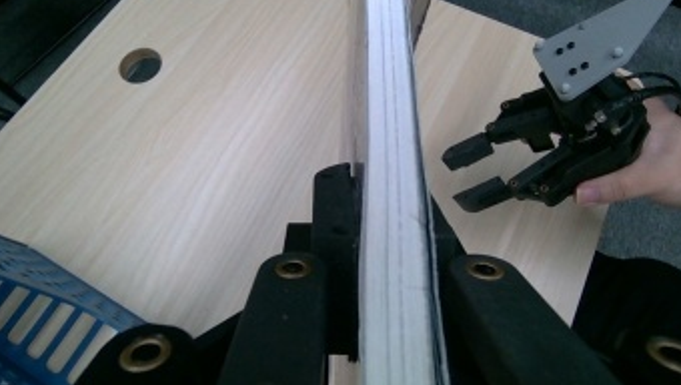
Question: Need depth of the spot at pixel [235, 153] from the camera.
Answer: That's 0.447 m.

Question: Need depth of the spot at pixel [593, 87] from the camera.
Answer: That's 0.270 m.

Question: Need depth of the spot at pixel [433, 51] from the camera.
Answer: That's 0.490 m.

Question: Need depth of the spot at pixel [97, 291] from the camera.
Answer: That's 0.388 m.

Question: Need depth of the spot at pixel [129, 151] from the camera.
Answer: That's 0.450 m.

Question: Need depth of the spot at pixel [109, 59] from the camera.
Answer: That's 0.492 m.

